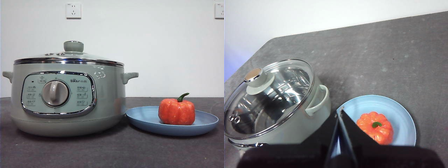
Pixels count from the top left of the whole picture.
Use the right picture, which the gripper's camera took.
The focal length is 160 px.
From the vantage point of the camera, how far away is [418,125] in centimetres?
35.1

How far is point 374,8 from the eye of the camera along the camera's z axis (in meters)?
0.709

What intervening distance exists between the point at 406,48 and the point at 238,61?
1.276 meters

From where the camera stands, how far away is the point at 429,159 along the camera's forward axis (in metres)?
0.053

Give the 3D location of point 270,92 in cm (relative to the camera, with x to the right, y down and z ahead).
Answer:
(-19.1, 2.6, 44.4)

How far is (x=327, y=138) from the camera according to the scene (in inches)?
3.29

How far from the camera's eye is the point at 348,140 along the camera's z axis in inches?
3.23

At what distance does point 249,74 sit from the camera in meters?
0.346

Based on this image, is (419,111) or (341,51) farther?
(341,51)

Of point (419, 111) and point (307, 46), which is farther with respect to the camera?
point (307, 46)

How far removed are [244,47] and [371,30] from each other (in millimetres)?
952

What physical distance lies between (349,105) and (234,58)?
49.04 inches

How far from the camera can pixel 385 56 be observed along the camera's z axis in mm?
550

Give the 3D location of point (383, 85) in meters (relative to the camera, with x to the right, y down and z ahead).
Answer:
(0.130, 0.007, 0.461)

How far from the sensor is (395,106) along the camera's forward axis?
0.382 meters

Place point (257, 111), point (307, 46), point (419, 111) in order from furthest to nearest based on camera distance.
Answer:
1. point (307, 46)
2. point (257, 111)
3. point (419, 111)

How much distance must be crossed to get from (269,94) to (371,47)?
404 mm
